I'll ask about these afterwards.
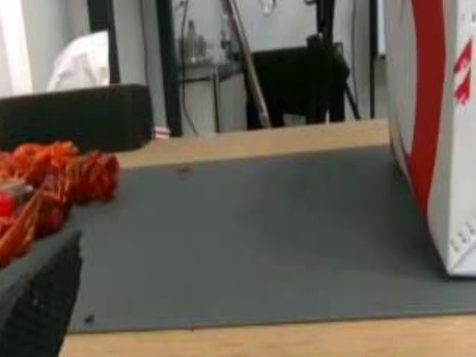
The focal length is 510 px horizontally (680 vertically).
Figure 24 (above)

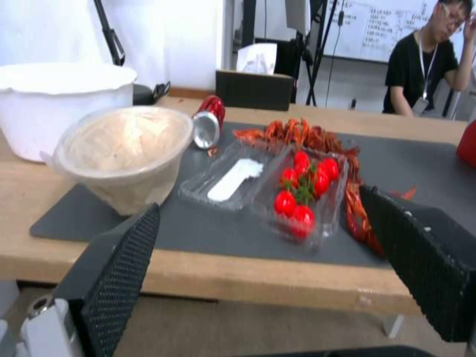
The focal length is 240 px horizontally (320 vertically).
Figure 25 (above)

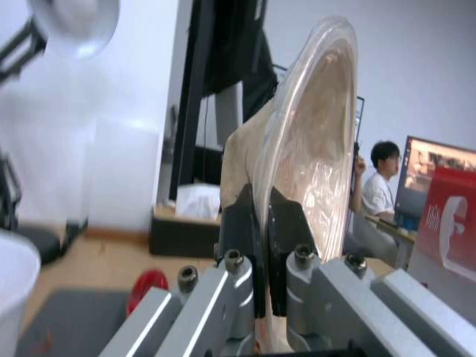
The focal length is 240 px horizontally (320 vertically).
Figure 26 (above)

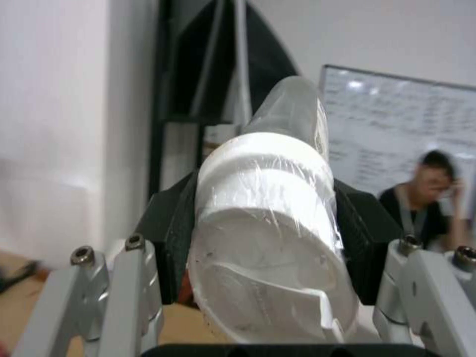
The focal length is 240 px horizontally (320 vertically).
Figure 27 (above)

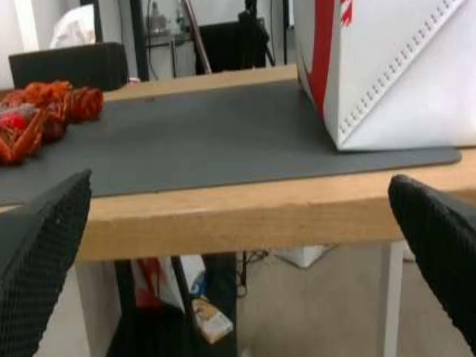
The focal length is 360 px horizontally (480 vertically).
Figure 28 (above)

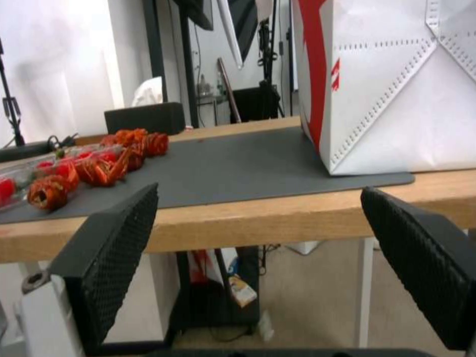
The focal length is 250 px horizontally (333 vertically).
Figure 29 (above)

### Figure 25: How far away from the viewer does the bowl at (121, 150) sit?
361 millimeters

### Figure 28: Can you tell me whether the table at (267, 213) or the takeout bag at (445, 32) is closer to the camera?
the table

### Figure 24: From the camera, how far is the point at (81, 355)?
225 millimeters

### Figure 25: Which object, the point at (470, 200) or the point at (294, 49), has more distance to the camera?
the point at (294, 49)

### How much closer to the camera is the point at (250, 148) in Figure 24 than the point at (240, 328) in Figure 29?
471 millimeters

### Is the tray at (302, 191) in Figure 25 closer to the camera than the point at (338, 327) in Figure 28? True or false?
true

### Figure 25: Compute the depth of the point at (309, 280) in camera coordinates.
247 millimeters

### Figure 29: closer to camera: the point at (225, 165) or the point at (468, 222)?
the point at (468, 222)

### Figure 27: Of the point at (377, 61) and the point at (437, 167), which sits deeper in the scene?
the point at (377, 61)

